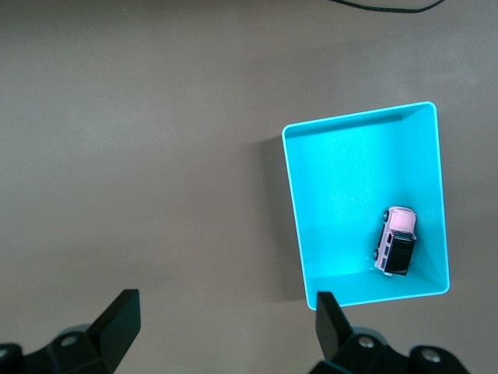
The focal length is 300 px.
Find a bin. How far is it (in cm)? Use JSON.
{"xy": [342, 179], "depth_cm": 54.3}
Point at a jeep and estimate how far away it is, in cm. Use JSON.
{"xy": [395, 240], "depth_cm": 49.1}
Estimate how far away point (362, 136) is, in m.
0.53
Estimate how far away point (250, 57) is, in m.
0.50
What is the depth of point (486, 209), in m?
0.52
